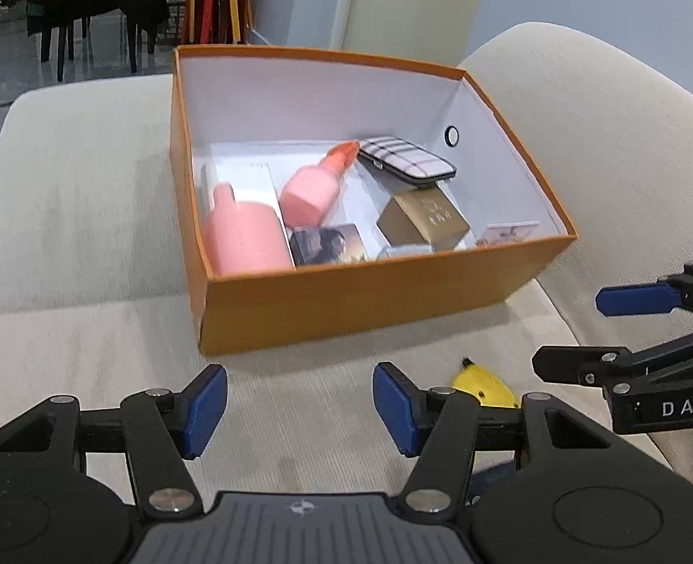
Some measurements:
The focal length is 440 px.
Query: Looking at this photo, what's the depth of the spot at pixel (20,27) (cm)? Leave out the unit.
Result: 238.7
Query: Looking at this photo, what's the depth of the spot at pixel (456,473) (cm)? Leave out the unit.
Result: 7.0
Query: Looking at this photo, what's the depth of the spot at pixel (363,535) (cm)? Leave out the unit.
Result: 5.6
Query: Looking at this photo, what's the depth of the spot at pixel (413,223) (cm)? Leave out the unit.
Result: 36.1
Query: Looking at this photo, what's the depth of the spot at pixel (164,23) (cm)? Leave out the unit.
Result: 169.4
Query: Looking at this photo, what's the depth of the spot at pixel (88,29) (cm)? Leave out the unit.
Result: 227.5
